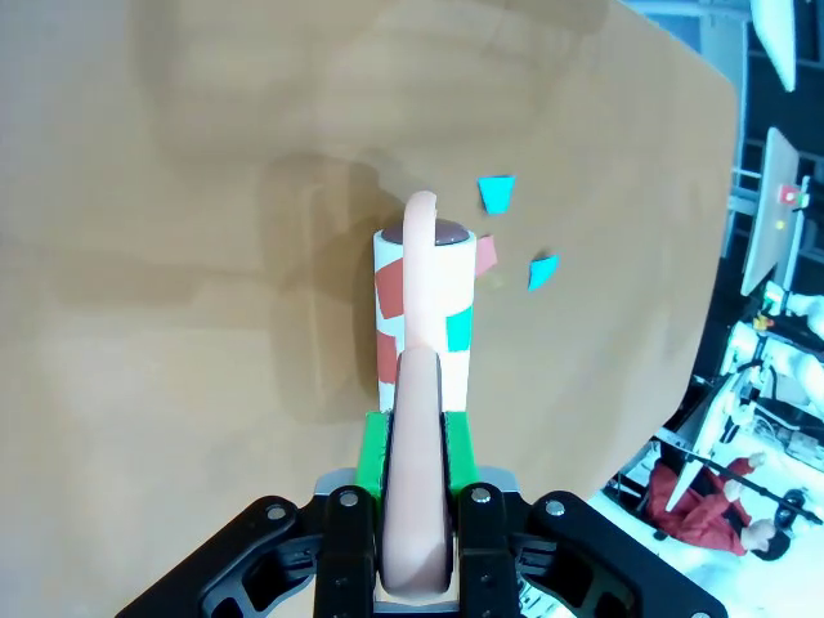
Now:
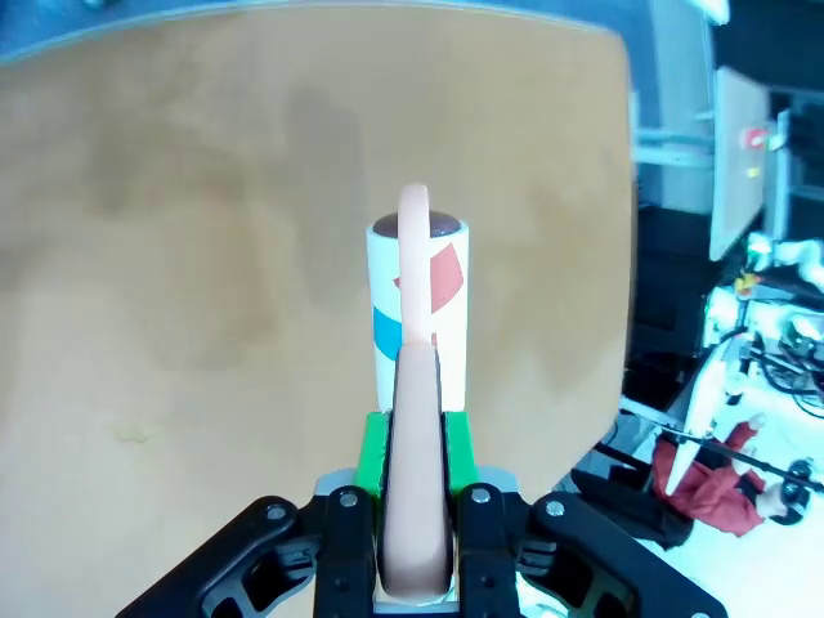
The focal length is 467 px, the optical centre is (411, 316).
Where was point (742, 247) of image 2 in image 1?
[760, 292]
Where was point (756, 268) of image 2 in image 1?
[770, 312]
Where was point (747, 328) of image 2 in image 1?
[762, 362]
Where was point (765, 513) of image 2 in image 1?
[748, 545]
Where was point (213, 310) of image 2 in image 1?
[569, 200]
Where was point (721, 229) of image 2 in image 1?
[752, 269]
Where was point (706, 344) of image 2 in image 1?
[723, 372]
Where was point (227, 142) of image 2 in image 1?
[602, 84]
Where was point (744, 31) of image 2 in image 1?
[780, 94]
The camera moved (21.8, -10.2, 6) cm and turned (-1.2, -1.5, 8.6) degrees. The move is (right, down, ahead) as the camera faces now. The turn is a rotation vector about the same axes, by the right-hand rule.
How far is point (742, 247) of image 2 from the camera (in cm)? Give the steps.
In image 1: (760, 292)
Lens distortion: too large to triangulate
Estimated depth ≈ 164.7 cm
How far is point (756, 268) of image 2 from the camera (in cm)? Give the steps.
In image 1: (770, 312)
Lens distortion: too large to triangulate
Estimated depth ≈ 180.6 cm
